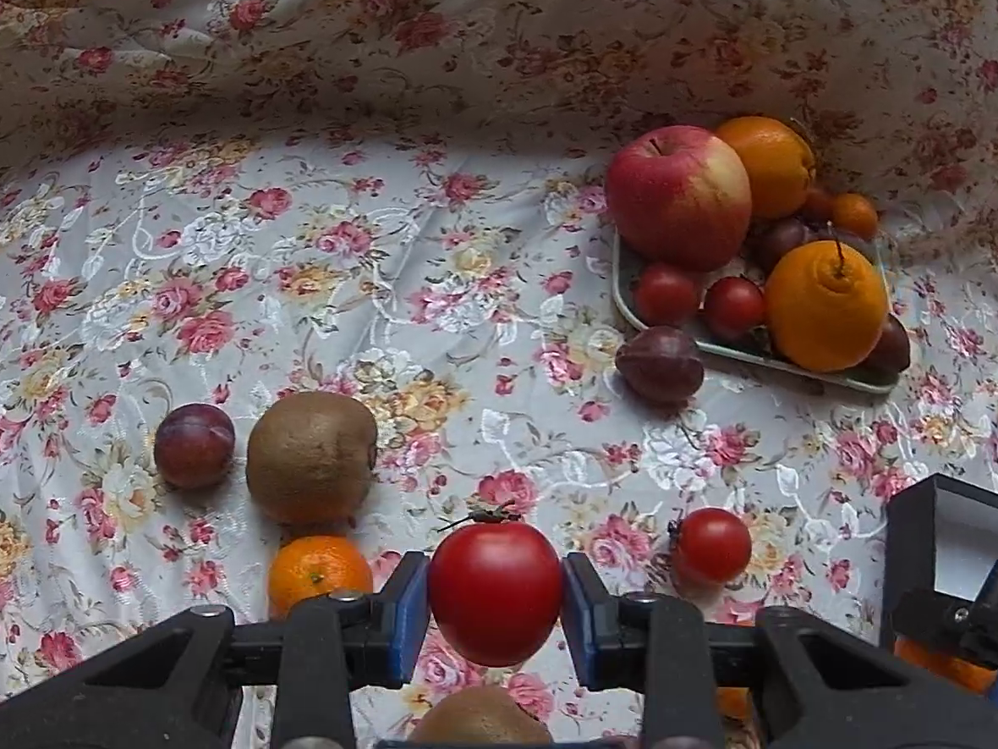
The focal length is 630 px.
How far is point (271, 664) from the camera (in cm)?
9.1
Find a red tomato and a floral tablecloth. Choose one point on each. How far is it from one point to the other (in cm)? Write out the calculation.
Red tomato: at (495, 593), depth: about 12.5 cm
Floral tablecloth: at (324, 252), depth: about 30.9 cm
Difference across the image: about 15.1 cm
Depth difference = 30.9 - 12.5 = 18.4 cm
Distance = sqrt(difference across the image^2 + depth difference^2) = sqrt(15.1^2 + 18.4^2) = 23.8 cm
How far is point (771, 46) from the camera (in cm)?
29.0
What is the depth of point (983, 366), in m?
0.346
